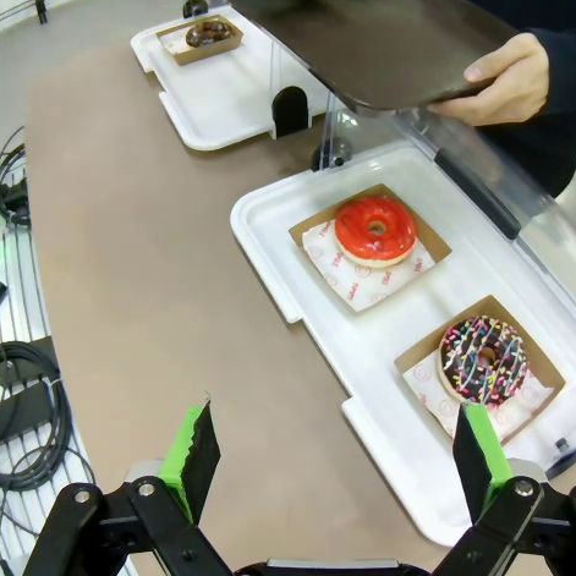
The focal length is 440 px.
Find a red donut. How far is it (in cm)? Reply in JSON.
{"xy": [376, 228], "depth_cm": 49.9}
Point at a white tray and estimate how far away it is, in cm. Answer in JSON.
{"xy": [215, 98], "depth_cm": 66.2}
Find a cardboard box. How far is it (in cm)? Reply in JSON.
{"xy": [185, 55], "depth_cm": 69.9}
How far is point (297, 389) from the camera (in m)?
0.44
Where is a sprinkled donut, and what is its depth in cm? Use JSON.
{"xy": [484, 367], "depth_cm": 41.3}
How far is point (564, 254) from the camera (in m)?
0.31
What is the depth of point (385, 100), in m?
0.33
